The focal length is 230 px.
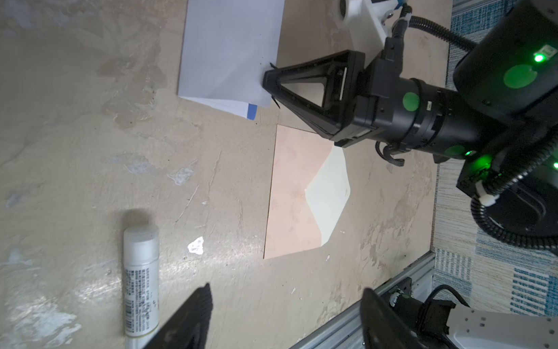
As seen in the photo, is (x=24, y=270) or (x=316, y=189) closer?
(x=24, y=270)

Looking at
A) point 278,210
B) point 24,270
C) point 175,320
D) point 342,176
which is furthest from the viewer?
point 342,176

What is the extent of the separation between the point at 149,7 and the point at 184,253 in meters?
0.208

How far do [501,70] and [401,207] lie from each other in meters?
0.443

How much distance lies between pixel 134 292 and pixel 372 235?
417 mm

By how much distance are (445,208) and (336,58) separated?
0.739 meters

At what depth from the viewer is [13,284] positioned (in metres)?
0.160

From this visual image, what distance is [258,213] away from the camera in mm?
281

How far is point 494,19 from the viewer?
0.626 meters

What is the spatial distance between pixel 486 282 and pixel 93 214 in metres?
0.915

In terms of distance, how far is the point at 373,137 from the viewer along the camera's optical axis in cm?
19.9

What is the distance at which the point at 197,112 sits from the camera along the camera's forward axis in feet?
0.735

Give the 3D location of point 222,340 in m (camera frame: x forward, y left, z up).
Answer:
(0.267, 0.065, -0.178)

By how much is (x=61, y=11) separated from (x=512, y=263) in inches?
37.74

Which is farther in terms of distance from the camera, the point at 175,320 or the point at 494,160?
the point at 494,160

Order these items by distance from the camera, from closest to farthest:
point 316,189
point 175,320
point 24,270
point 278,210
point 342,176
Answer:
point 175,320 → point 24,270 → point 278,210 → point 316,189 → point 342,176

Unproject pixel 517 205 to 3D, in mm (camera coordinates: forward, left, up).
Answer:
(174, -187, -23)

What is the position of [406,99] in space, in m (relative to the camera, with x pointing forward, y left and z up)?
(0.185, -0.106, 0.058)

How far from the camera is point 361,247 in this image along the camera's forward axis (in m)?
0.443

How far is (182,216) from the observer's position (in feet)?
0.739

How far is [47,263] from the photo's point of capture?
0.169 metres

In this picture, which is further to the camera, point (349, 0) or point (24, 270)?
point (349, 0)

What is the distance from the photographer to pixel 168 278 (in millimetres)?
223
